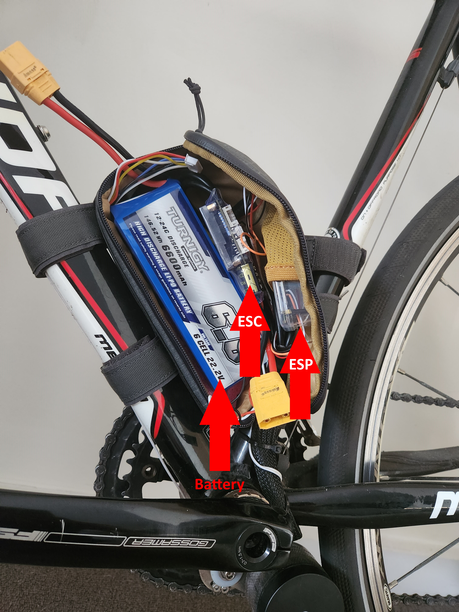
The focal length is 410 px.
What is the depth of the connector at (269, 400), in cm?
23.8
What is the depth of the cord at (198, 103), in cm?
28.1
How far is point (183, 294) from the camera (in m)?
0.28
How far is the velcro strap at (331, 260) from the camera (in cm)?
33.8
